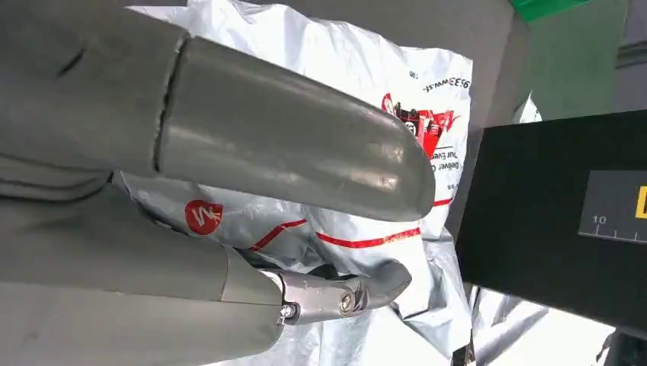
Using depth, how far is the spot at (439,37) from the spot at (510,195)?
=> about 5.5 in
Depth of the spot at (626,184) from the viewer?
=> about 8.2 in
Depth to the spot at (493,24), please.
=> about 12.1 in
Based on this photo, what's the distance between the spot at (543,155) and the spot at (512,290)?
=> about 4.2 in
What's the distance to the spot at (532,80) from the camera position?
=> about 13.8 in
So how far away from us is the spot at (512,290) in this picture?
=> about 9.6 in
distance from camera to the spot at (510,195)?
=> about 10.5 in
